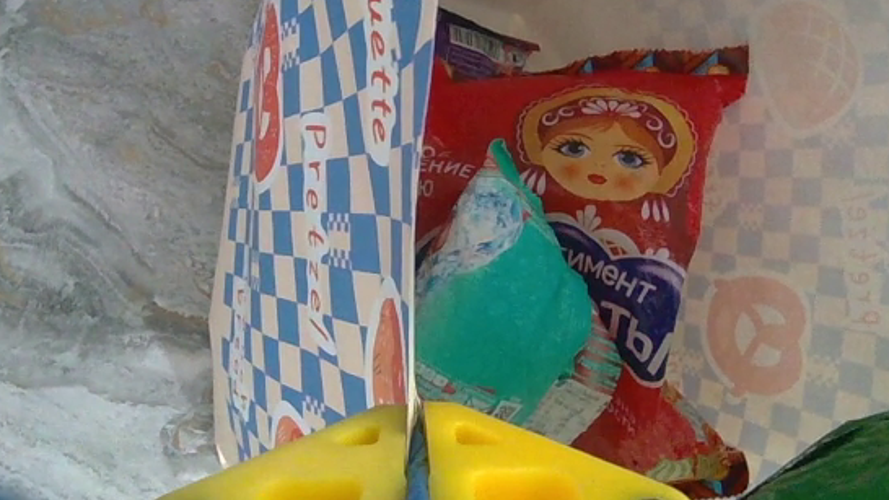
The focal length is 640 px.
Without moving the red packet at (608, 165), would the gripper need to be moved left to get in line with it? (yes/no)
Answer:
No
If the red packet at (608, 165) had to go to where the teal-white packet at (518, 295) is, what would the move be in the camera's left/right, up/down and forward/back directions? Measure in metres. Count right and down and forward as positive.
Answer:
[-0.041, 0.045, -0.036]
